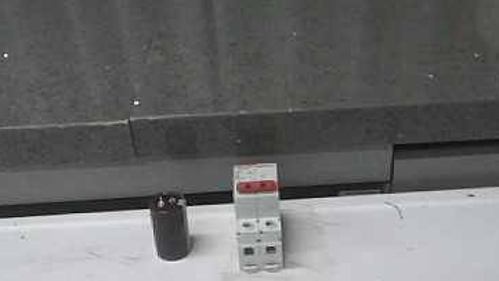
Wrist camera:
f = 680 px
1. Is the breaker seen at (255, 182) skinnier than 2 centimeters? True or false?
False
2. Going by the image alone, is the breaker seen at (255, 182) on the right or the left of the dark cylinder seen at (166, 206)?
right
